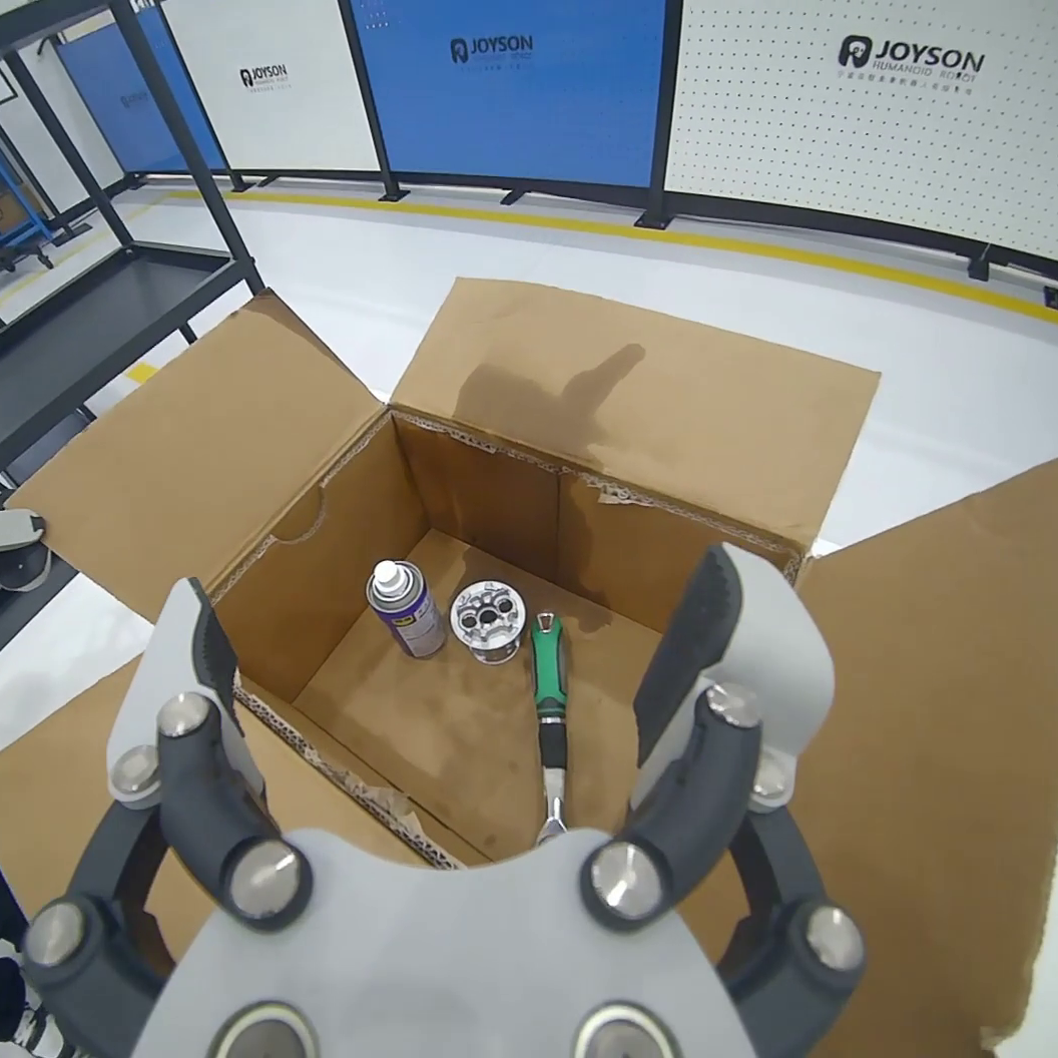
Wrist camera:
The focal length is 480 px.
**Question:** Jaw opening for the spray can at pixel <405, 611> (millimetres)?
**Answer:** 40 mm

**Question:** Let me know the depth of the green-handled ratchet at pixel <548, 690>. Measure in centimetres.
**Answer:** 36.1 cm

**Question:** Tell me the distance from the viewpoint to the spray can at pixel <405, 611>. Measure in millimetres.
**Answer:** 346 mm

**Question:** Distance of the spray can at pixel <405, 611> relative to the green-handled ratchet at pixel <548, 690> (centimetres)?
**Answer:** 12.3 cm

